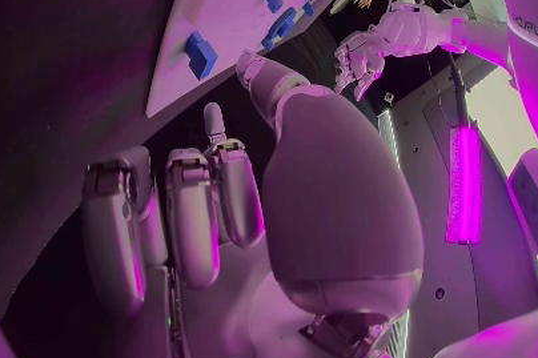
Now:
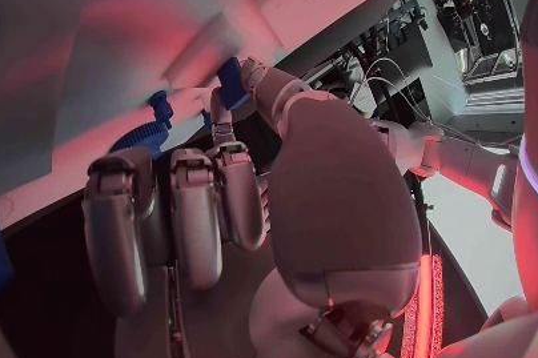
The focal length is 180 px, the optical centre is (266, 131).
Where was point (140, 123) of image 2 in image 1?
[289, 6]
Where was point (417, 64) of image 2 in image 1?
out of view
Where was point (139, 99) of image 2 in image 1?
out of view
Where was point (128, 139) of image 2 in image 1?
[284, 14]
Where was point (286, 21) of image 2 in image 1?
out of view
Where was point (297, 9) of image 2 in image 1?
out of view
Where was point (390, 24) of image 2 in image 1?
out of view
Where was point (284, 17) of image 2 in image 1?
out of view
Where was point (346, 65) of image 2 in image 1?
out of view
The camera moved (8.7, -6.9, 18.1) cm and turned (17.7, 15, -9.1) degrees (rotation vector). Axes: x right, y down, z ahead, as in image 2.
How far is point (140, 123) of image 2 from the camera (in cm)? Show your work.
In image 1: (289, 6)
Lens distortion: too large to triangulate
Depth ≈ 13.0 cm
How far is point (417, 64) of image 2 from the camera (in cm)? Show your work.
In image 1: out of view, so can't triangulate
Depth ≈ 103.7 cm
